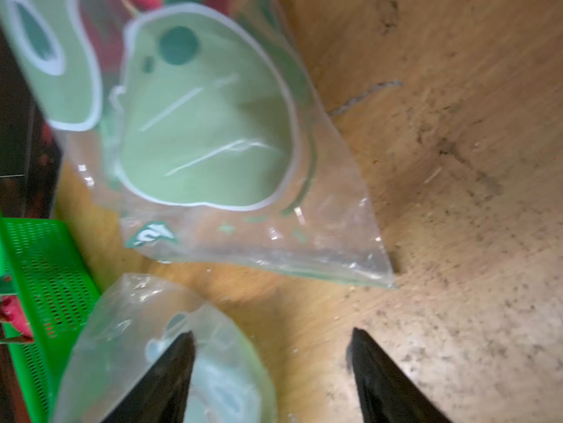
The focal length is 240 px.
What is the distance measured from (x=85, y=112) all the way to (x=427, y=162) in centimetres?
22.4

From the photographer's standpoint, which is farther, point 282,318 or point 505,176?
point 282,318

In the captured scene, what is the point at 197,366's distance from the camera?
7.34 inches

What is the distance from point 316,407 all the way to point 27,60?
0.316 m

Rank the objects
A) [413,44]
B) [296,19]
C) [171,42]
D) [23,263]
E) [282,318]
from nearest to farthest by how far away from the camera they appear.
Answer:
1. [171,42]
2. [413,44]
3. [296,19]
4. [282,318]
5. [23,263]

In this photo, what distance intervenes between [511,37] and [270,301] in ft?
0.648

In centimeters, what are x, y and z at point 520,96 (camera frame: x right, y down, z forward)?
(10.3, -4.6, 10.9)

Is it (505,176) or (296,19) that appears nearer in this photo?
(505,176)

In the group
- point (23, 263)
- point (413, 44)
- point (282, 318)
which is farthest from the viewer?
point (23, 263)

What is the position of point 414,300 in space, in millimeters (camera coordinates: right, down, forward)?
(75, 47, 141)

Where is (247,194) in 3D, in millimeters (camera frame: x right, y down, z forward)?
(-19, -9, 129)

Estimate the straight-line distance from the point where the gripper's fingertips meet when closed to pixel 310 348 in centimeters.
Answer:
10.2

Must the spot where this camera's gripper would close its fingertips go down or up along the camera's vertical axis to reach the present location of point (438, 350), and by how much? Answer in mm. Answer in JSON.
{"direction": "down", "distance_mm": 22}

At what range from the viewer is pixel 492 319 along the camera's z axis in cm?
12.4

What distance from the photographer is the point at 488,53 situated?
0.367ft

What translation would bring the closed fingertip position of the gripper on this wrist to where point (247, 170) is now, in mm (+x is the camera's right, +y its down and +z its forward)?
(-11, -69, 21)

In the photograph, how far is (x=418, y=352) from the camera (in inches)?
5.63

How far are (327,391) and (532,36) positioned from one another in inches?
8.58

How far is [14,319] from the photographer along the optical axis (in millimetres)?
347

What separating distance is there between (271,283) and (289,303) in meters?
0.020

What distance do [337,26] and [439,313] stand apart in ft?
0.538

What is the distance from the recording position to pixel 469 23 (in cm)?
11.4

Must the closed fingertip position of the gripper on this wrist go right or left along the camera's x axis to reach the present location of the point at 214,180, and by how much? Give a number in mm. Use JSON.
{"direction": "left", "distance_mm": 32}

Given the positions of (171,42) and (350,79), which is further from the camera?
(350,79)

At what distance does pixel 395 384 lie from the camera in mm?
71

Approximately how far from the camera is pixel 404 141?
0.437 ft

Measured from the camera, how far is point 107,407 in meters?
0.197
